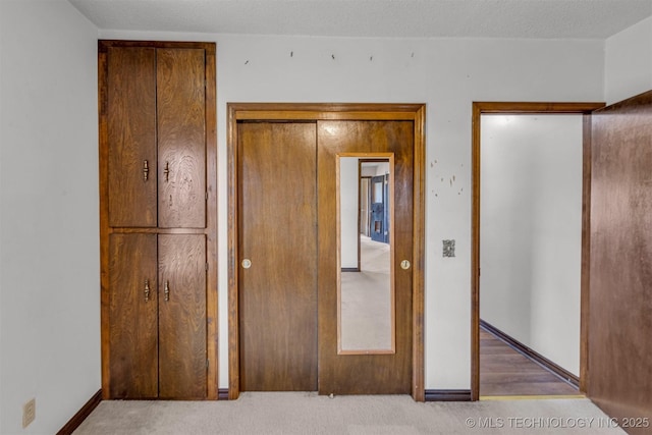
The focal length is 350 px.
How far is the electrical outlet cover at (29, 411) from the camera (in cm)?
173.8
